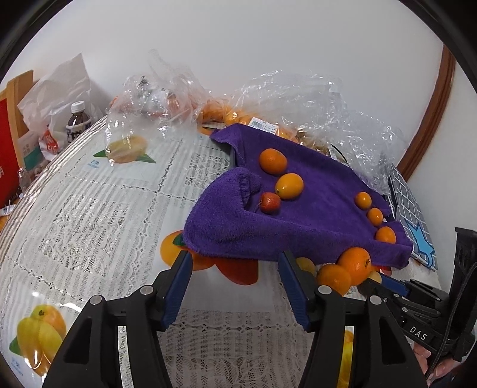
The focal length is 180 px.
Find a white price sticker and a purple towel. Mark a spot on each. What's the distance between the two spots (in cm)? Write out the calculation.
White price sticker: at (254, 120), depth ≈ 35.0 cm
Purple towel: at (342, 224), depth ≈ 23.3 cm
Offset across the image ≈ 23.5 cm
Depth offset = 35.0 − 23.3 = 11.7 cm
Total distance = √(offset across the image² + depth offset²) = √(23.5² + 11.7²) = 26.3 cm
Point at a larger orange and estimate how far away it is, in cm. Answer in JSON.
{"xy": [355, 259], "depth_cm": 15.0}
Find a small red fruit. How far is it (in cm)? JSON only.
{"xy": [270, 201], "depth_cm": 18.6}
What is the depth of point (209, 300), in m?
0.119
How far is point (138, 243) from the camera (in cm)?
13.1
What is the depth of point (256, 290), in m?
0.136
